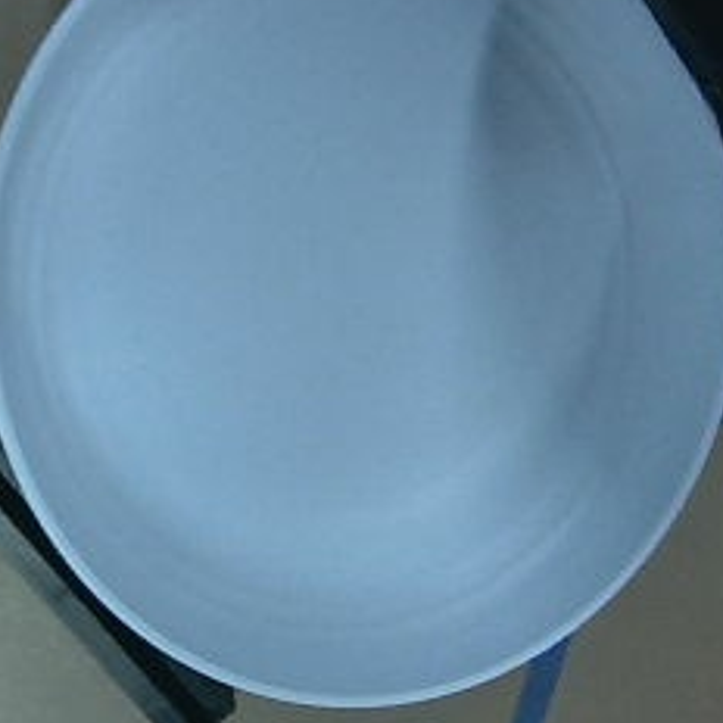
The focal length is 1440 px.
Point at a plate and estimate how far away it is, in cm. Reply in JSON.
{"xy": [356, 282], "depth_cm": 38.2}
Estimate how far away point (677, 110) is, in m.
0.350
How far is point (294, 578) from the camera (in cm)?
37.7
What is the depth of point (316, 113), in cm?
36.6
